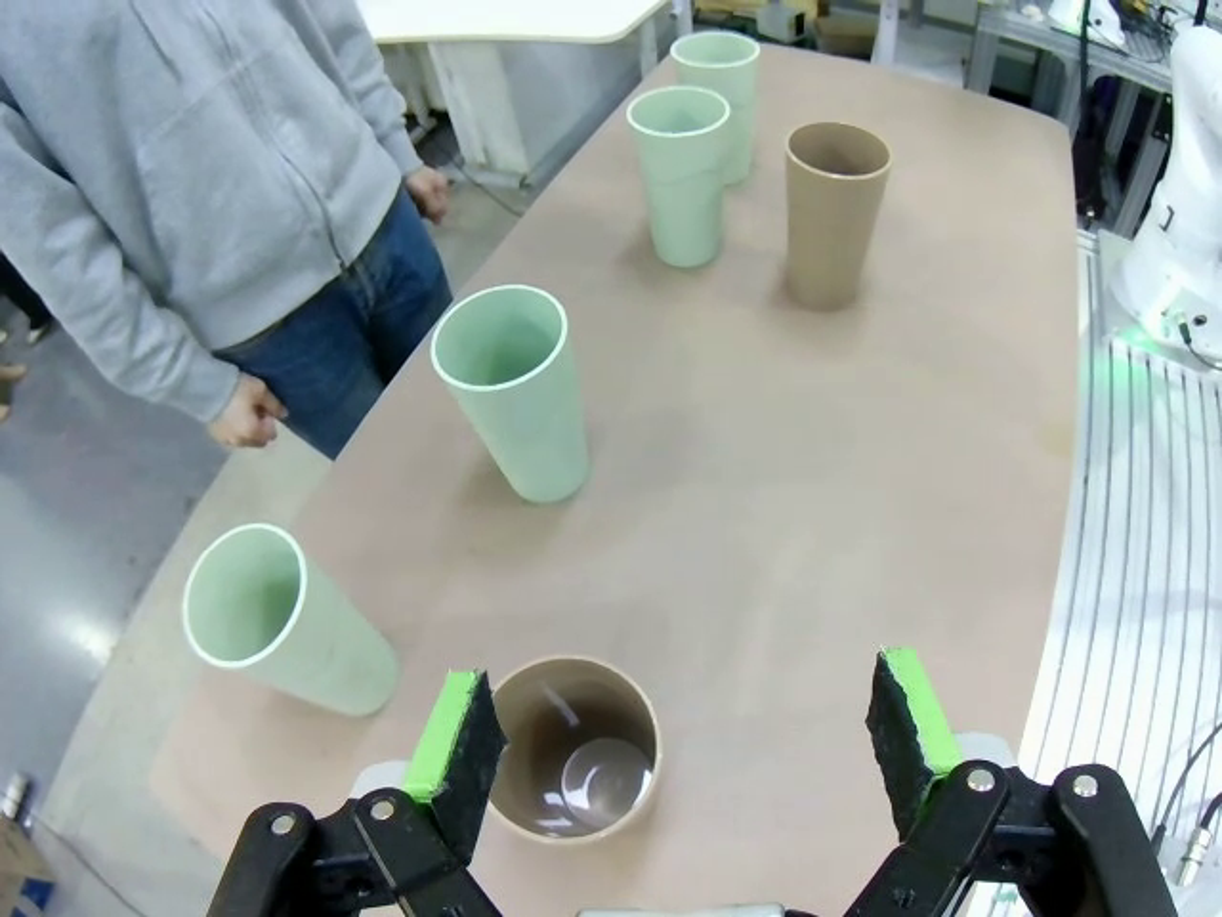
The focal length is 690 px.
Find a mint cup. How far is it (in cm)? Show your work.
Location: (503, 354)
Edges: (460, 406), (576, 384)
Size in the image = √((576 - 460)² + (406 - 384)²) = 118 px
True size ≈ 7.6 cm
Depth = focal length · true size / size in the image = 690 · 7.6 / 118 = 44.4 cm
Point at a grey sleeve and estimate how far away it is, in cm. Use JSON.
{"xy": [58, 243], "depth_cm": 45.8}
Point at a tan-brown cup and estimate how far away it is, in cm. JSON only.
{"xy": [842, 224], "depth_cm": 51.1}
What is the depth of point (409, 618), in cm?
50.1
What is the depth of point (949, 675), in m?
0.43
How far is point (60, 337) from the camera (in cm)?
225.2
